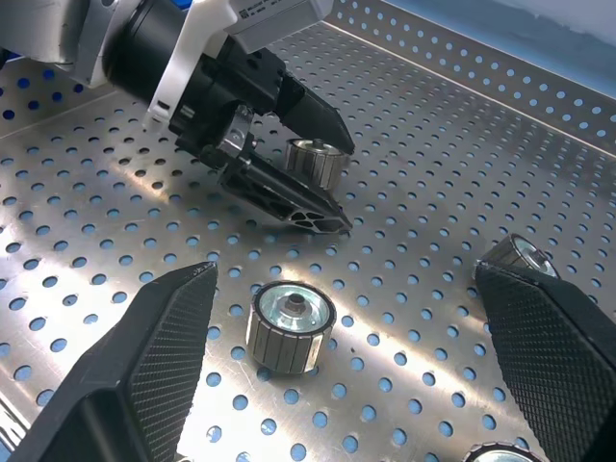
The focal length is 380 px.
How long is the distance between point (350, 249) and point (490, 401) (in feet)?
0.35

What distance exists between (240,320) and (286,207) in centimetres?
6.6

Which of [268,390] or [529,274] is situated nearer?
[529,274]

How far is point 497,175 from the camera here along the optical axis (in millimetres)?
314

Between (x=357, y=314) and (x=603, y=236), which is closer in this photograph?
(x=357, y=314)

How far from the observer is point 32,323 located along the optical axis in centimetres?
17.3

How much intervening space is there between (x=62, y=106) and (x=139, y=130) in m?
0.06

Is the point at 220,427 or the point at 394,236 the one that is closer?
the point at 220,427

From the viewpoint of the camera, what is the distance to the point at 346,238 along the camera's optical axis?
0.24 m

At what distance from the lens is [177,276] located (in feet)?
0.28

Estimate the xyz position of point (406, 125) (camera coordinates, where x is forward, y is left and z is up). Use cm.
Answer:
(33.9, -9.5, 9.2)

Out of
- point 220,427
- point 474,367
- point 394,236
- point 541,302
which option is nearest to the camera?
point 541,302

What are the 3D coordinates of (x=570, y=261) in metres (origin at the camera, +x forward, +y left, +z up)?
(0.265, -0.191, -0.024)

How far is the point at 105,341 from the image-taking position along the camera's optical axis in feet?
0.21

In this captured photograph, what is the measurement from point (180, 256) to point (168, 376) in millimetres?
143

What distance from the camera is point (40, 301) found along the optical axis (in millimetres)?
179

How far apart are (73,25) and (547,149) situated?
1.260ft

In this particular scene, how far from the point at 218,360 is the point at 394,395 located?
0.08 m

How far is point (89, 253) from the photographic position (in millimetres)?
200

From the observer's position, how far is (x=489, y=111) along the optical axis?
38.3cm

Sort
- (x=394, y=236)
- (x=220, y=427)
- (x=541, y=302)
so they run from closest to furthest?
1. (x=541, y=302)
2. (x=220, y=427)
3. (x=394, y=236)

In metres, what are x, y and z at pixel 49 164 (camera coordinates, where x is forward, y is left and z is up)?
(0.238, 0.157, 0.040)

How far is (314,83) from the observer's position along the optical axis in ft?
1.19
